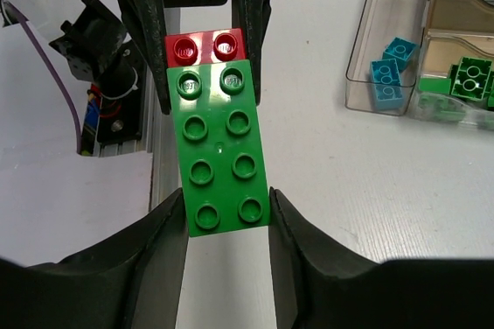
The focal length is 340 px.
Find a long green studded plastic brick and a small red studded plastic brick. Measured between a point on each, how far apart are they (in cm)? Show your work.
Long green studded plastic brick: pixel (212, 96), depth ≈ 13.1 cm
Small red studded plastic brick: pixel (214, 46), depth ≈ 13.9 cm
Offset in the image plane ≈ 2.2 cm
Depth offset = 13.9 − 13.1 = 0.8 cm
Straight-line distance = √(offset in the image plane² + depth offset²) = √(2.2² + 0.8²) = 2.3 cm
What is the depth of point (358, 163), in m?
0.416
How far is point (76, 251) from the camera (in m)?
0.443
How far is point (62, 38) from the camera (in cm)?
41.6
